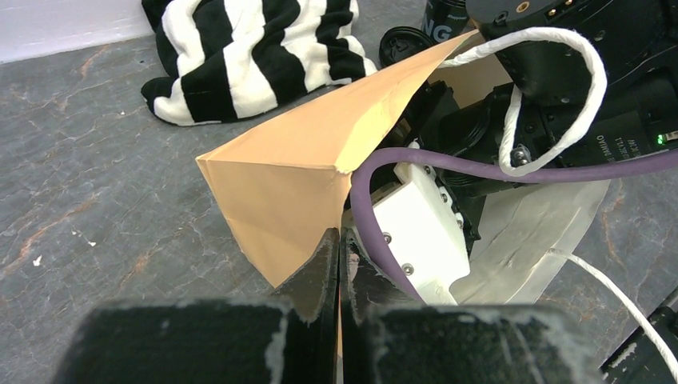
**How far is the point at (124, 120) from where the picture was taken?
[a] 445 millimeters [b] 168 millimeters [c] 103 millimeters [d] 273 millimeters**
[a]

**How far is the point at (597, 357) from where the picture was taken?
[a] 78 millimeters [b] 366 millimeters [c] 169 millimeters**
[b]

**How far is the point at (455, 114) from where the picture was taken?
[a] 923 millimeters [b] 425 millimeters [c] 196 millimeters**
[c]

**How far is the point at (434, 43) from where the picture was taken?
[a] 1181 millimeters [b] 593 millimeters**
[b]

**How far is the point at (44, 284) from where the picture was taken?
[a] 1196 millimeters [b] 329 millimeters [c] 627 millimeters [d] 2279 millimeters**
[b]

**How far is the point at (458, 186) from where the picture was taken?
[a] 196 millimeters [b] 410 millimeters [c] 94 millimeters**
[a]

